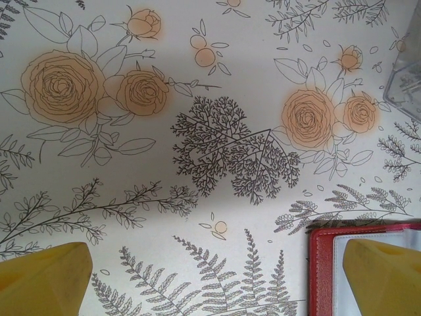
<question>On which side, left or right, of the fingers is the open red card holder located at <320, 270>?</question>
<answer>right</answer>
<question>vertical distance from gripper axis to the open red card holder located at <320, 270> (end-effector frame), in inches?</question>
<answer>down 2.4 in</answer>
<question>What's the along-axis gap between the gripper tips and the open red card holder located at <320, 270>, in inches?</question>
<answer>roughly 1.8 in</answer>
